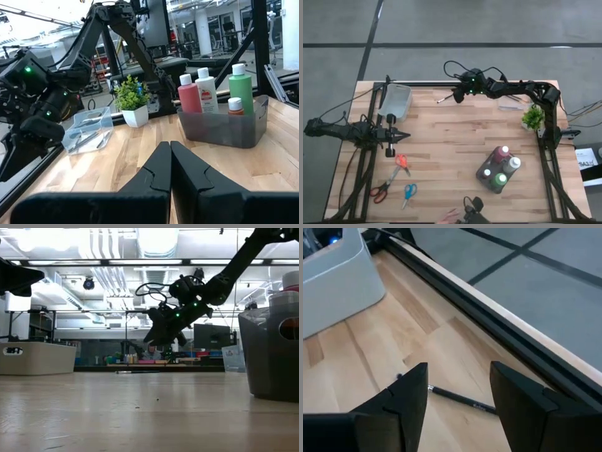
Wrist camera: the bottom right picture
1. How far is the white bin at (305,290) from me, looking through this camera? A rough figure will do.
~26 cm
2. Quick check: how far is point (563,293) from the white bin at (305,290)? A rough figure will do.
~144 cm
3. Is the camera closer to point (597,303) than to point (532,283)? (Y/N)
Y
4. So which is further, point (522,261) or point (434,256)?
point (434,256)
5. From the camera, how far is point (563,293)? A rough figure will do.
~135 cm
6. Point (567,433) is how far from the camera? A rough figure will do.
~5 cm
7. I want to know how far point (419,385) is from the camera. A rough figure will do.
~8 cm
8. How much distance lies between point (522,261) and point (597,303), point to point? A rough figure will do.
~65 cm
